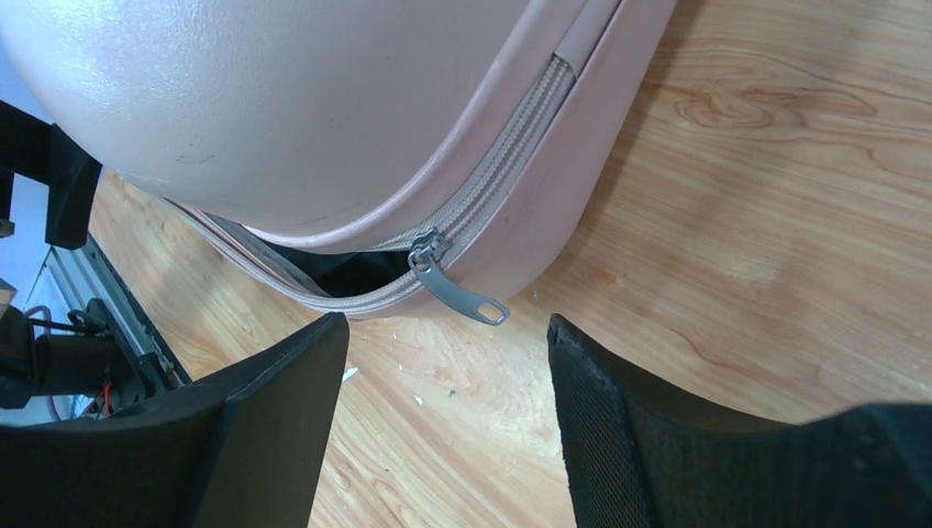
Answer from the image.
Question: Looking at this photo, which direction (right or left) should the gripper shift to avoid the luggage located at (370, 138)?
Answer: right

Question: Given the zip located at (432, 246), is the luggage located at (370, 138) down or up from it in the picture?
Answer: up

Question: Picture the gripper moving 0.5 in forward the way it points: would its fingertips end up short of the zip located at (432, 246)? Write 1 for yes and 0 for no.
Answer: 1

